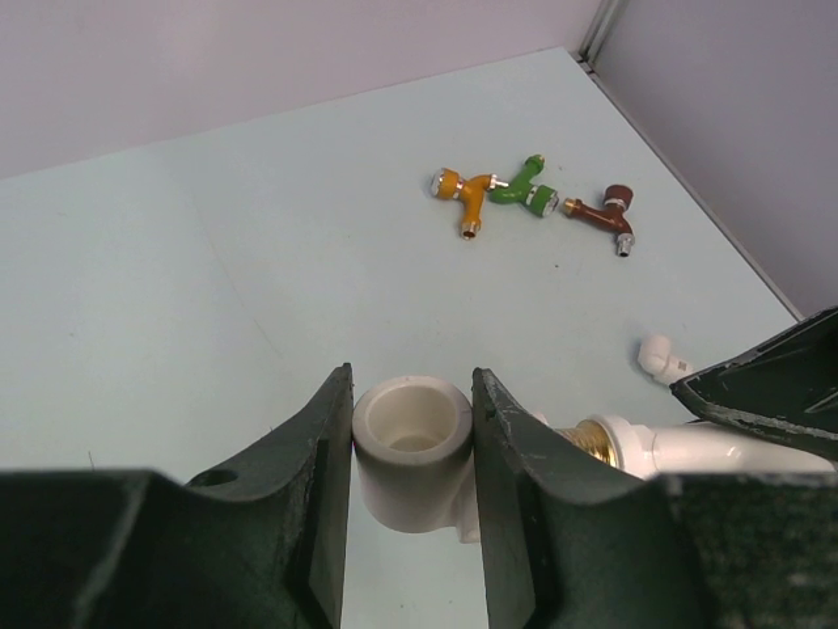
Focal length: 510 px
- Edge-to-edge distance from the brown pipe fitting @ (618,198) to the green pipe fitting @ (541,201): 0.4 inches
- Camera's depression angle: 62°
